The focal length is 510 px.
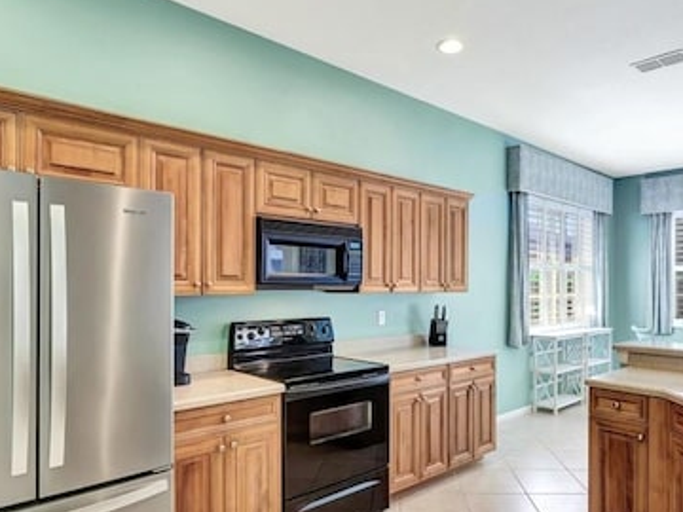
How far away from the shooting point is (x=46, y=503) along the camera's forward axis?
1.77 meters

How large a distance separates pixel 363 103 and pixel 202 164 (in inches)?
65.8

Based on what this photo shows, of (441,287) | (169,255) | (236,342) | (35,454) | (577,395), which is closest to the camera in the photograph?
(35,454)

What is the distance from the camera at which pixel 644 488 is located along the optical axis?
2.42 metres

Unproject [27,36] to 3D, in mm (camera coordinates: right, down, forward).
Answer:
(-1425, -995, 2554)

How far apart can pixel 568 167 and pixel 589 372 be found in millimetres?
2491

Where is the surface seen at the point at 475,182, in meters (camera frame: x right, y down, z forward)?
(1.31, -0.69, 4.86)

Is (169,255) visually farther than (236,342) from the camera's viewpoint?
No

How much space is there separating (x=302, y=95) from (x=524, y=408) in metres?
3.95

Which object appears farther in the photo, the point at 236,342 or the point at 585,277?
the point at 585,277

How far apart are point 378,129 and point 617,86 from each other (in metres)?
1.84

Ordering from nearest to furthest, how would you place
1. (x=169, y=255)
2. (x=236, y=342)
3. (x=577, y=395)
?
(x=169, y=255) → (x=236, y=342) → (x=577, y=395)

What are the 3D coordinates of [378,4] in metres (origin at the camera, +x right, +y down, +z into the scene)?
(0.22, -1.36, 2.86)

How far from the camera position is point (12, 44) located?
2509mm

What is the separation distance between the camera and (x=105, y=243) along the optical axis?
6.41 ft

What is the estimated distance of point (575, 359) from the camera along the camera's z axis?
5.79 m

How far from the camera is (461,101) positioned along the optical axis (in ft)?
14.1

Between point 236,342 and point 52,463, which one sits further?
point 236,342

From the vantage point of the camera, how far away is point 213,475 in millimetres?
2346

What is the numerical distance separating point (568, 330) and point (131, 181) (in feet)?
16.8

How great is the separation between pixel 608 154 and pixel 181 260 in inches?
204

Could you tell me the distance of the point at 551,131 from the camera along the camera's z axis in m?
5.00

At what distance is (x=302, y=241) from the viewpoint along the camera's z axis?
3.05 m
